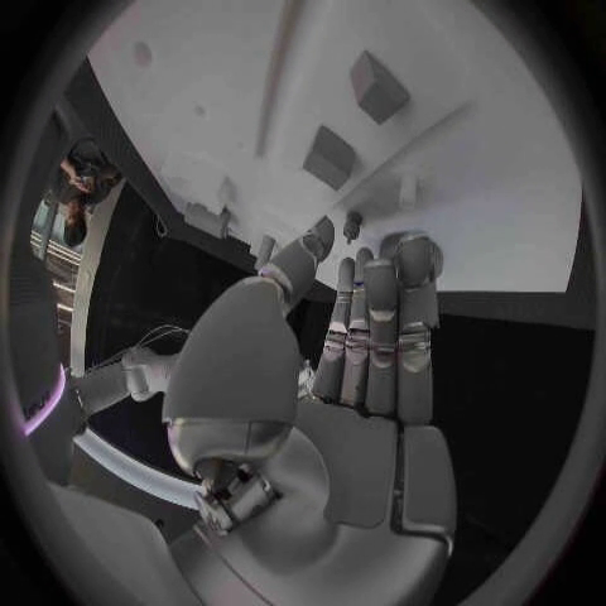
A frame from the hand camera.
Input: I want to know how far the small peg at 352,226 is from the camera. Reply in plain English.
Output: The small peg at 352,226 appears at a camera distance of 12.9 centimetres.
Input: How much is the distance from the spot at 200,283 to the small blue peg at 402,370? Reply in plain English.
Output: I don't see the small blue peg anywhere in the frame.
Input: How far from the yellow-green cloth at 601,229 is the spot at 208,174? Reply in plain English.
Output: This photo doesn't show any yellow-green cloth.
